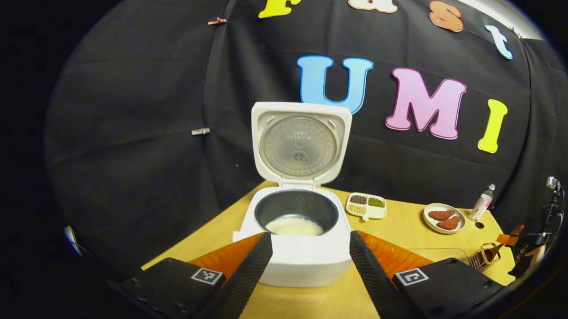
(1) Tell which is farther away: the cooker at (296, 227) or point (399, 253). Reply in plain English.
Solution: The cooker at (296, 227) is the more distant one.
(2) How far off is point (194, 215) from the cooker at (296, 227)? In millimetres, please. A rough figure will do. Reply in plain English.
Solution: Around 759 mm.
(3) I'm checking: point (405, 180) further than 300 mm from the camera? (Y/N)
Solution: Y
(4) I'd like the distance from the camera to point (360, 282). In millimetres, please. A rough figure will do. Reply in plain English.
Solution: It's about 321 mm away.
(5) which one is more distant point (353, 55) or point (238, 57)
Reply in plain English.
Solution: Point (238, 57) is deeper.
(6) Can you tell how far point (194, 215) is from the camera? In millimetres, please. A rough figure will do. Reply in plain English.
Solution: Approximately 947 mm.
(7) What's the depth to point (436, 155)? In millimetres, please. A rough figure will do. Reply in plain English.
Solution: Maybe 582 mm.
